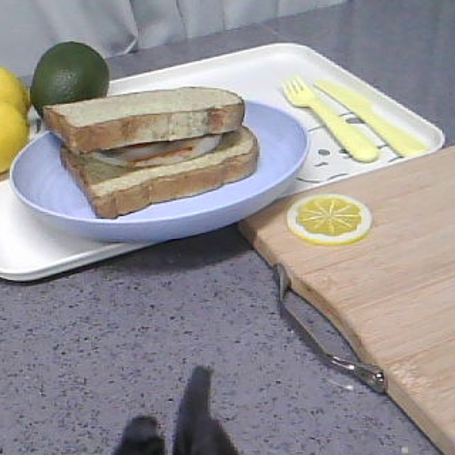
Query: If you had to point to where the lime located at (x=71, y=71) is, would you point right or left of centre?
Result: Left.
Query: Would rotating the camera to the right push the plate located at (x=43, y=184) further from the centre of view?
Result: Yes.
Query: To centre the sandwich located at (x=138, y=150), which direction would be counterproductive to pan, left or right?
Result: Right.
